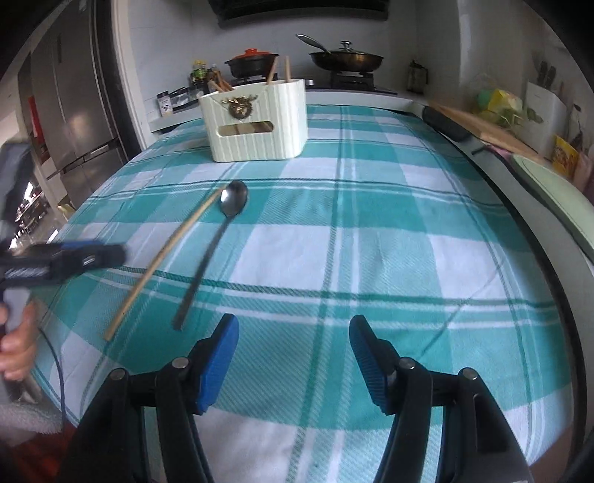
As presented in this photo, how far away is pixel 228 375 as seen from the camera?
0.130 m

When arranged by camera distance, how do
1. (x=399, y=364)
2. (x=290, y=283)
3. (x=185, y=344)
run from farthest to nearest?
(x=290, y=283)
(x=185, y=344)
(x=399, y=364)

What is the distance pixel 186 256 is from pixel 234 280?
6.5 centimetres

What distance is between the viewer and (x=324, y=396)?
11.7 centimetres

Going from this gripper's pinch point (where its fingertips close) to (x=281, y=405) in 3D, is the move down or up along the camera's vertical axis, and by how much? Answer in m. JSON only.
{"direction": "down", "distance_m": 0.052}

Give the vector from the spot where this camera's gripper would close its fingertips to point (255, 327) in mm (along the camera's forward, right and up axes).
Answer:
(25, -28, -14)

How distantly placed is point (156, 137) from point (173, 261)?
35.49 inches

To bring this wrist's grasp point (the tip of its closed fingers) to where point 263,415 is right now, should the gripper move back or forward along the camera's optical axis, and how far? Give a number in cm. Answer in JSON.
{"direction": "back", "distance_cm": 1.9}

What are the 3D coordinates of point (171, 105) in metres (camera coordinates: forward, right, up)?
(0.727, -0.528, 0.656)

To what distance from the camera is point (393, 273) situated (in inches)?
6.93

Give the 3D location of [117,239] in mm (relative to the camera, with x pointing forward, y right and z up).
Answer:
(246, -240, 24)

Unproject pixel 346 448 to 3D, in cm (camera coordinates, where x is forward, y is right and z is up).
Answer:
(9.2, 3.0, -10.8)

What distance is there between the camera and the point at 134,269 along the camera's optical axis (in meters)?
0.204

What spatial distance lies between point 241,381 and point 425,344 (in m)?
0.126

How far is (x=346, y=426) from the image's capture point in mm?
102

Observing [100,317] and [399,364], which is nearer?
[399,364]

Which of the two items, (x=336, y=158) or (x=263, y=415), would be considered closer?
(x=263, y=415)

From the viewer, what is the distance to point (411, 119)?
0.535 meters

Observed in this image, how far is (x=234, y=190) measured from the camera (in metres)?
0.248

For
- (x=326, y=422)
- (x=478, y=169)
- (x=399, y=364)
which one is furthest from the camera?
(x=478, y=169)

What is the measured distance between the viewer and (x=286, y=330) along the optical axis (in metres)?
0.151

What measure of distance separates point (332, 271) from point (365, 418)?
0.116m

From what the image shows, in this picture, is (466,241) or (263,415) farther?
(466,241)

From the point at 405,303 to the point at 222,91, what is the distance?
44.4cm

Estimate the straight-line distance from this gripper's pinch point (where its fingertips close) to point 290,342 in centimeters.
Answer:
2.6

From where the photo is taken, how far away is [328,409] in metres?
0.111
